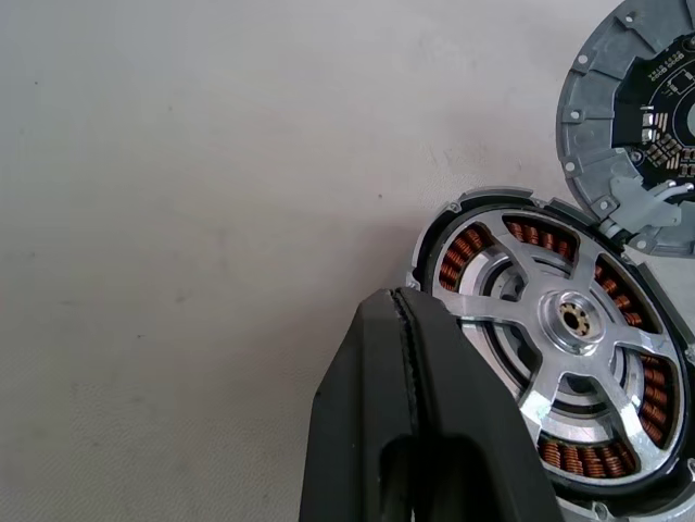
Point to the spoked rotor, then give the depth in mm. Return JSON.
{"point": [569, 375], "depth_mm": 116}
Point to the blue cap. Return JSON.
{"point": null}
